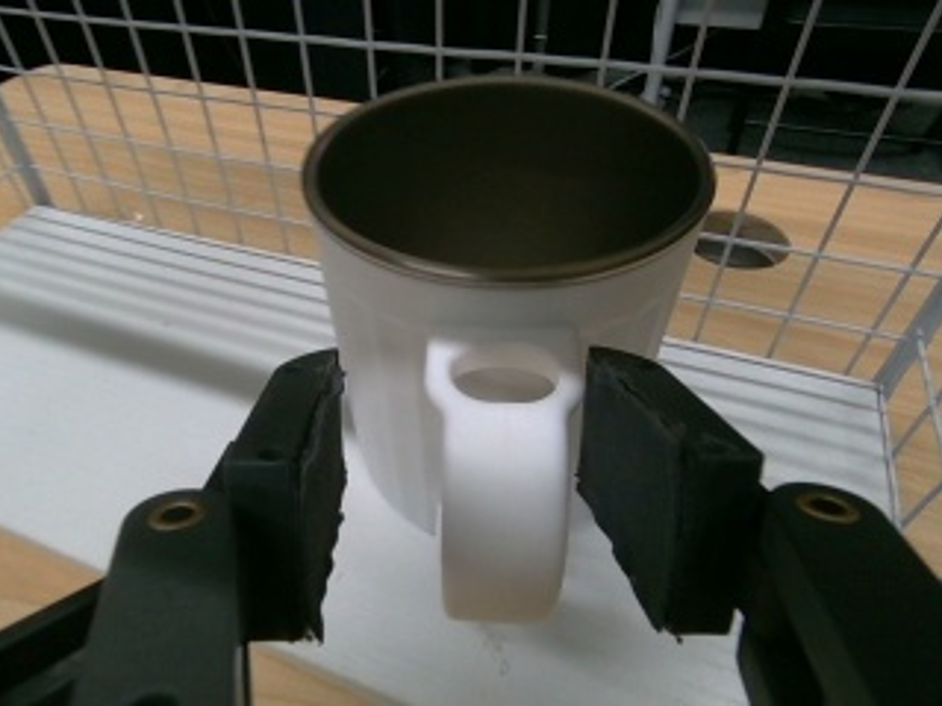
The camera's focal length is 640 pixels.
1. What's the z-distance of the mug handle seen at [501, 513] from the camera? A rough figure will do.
That's 10 centimeters.
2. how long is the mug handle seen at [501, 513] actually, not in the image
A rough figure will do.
About 5 centimeters, I think.
